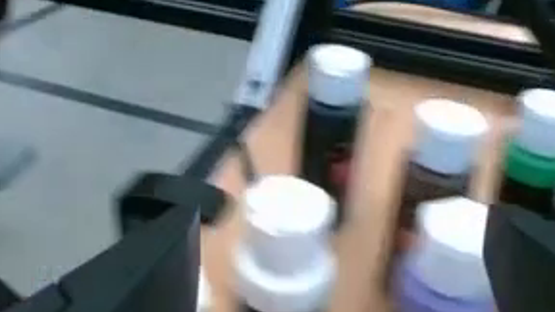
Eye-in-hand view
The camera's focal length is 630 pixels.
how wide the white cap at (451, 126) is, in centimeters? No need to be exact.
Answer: 3
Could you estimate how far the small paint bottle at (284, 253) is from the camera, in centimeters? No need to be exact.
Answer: 20
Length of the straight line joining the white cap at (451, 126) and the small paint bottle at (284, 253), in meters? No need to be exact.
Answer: 0.10
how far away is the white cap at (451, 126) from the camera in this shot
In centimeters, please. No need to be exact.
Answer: 26
